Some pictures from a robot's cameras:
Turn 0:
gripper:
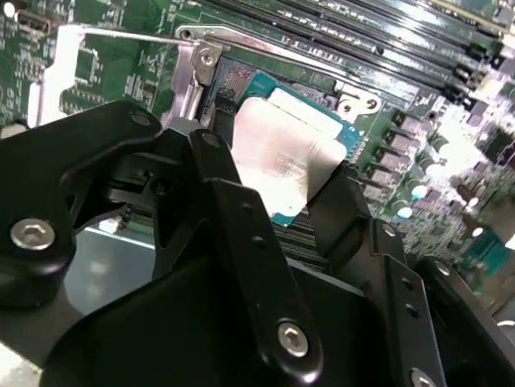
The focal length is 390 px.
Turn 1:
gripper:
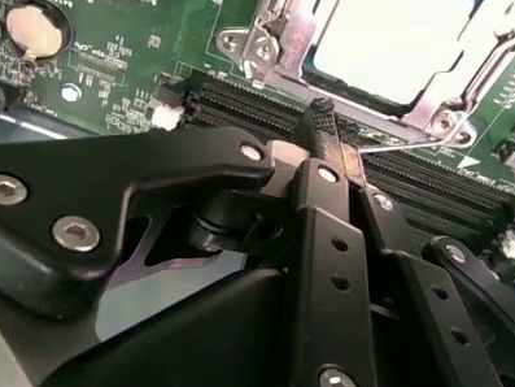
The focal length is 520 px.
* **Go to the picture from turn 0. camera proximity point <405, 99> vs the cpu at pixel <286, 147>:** The cpu at pixel <286, 147>
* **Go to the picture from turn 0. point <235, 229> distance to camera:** 8 cm
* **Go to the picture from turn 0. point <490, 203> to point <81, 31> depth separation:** 9 cm
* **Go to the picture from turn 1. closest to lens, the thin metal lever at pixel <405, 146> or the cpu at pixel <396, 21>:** The cpu
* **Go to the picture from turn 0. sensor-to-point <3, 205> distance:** 6 cm
